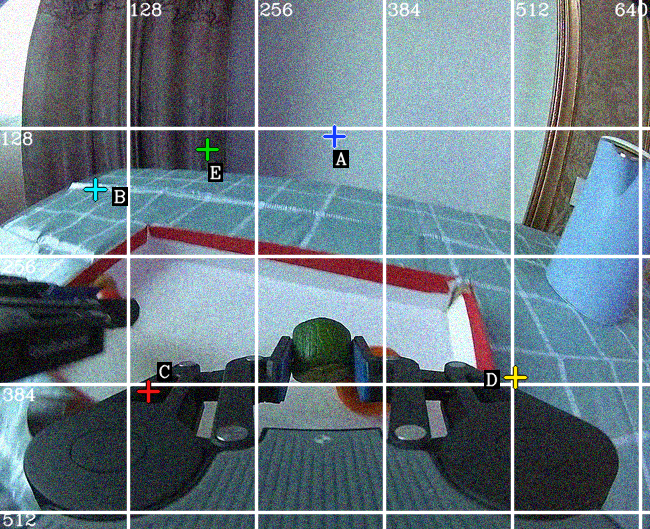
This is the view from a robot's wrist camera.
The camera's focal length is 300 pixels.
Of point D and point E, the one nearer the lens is point D.
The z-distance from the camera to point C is 2.8 inches.
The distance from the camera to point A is 40.9 inches.
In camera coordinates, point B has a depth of 18.7 inches.
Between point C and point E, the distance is 53.1 inches.
